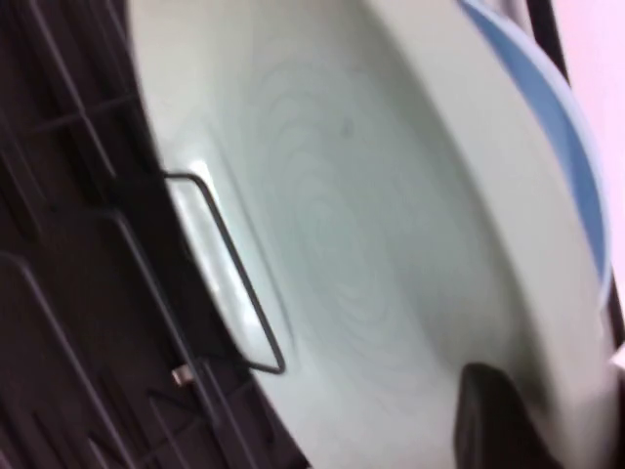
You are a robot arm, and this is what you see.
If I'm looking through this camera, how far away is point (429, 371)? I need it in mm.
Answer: 163 millimetres
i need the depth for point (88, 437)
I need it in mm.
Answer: 251 millimetres
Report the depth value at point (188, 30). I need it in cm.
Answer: 18.2 centimetres
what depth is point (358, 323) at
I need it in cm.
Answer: 18.8 centimetres
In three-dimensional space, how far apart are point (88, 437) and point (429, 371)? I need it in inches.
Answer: 6.3 inches
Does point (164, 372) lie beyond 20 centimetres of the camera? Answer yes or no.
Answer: Yes
